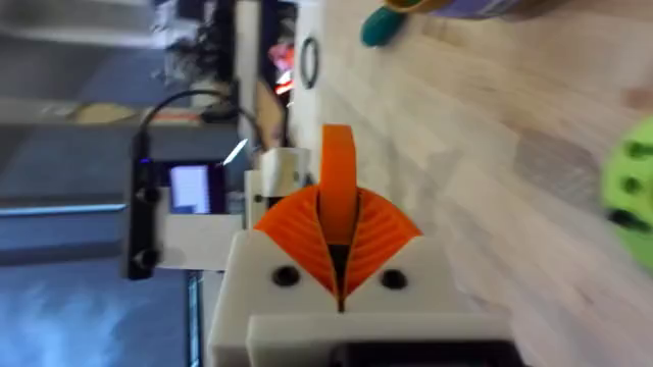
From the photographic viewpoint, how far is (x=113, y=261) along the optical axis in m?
3.00

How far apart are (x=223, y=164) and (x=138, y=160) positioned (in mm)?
1683

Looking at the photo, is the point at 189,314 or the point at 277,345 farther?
the point at 189,314

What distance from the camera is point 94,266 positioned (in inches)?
115.44

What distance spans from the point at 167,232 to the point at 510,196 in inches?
12.78

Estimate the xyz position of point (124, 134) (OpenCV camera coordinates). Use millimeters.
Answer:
(-1664, -357, 3014)

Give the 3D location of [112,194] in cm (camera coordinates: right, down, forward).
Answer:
(-185.7, 13.7, 317.3)

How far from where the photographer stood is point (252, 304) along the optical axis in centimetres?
12.0

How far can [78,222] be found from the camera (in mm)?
3101

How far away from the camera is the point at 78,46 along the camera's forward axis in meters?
3.33

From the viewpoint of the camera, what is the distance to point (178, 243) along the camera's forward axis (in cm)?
37.7

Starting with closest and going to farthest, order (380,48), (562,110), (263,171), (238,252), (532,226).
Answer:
1. (238,252)
2. (562,110)
3. (532,226)
4. (263,171)
5. (380,48)

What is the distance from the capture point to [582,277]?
0.25 metres

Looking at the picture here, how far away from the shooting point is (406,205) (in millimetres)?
458

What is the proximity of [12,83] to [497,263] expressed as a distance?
379.9cm

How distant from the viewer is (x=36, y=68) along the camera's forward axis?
3.07 m

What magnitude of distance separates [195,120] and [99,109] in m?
0.75

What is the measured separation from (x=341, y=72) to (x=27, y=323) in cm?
309.3

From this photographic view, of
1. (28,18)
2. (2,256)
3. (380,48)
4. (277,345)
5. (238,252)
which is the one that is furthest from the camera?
(28,18)

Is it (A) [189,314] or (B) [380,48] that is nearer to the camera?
(B) [380,48]

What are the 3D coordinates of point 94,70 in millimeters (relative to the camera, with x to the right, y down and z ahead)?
(-2081, -946, 3279)

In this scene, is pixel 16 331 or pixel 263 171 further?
pixel 16 331

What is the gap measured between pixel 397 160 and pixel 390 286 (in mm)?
353
